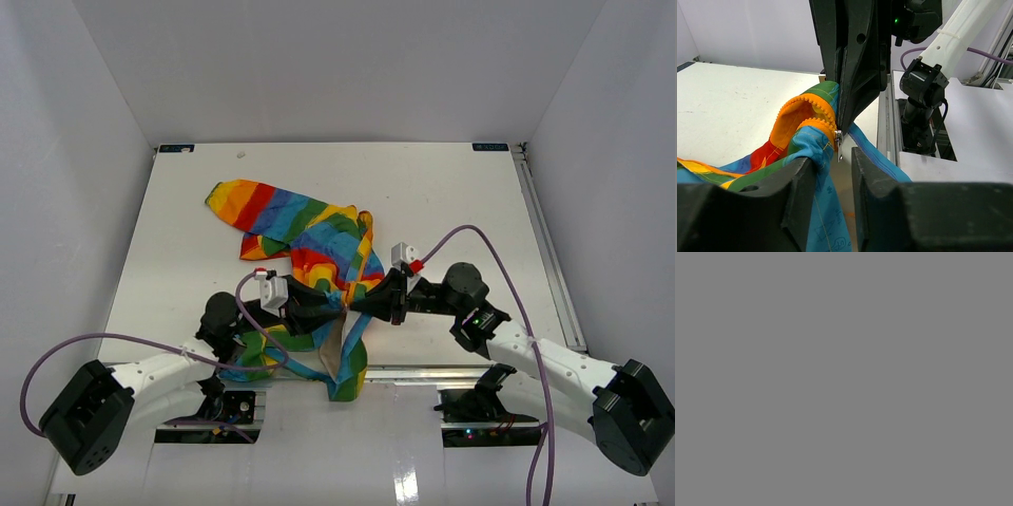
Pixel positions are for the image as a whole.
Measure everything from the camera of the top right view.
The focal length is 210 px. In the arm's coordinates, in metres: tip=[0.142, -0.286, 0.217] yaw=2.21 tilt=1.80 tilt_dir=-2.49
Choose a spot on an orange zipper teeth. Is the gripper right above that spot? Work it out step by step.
Orange zipper teeth: at (814, 105)
Spot straight below the gripper: (833, 151)
Offset right in the image: about -0.015 m
Offset up in the image: about 0.024 m
Image right, in the arm's axes = (cos(yaw), sin(yaw)) = (cos(2.21), sin(2.21)) = (-0.597, 0.803)
Image up, in the arm's axes = (-sin(yaw), cos(yaw)) = (-0.803, -0.597)
Move = offset right * image right + offset up * image up = -0.015 * (-0.597, 0.803) + 0.024 * (-0.803, -0.597) = (-0.010, -0.026) m
Target = tip + move = (0.142, -0.286) + (-0.010, -0.026) = (0.132, -0.312) m
Length of the move = sqrt((-0.010)^2 + (-0.026)^2) = 0.028 m
Lined up (within 0.02 m)? 0.028 >= 0.02, so no
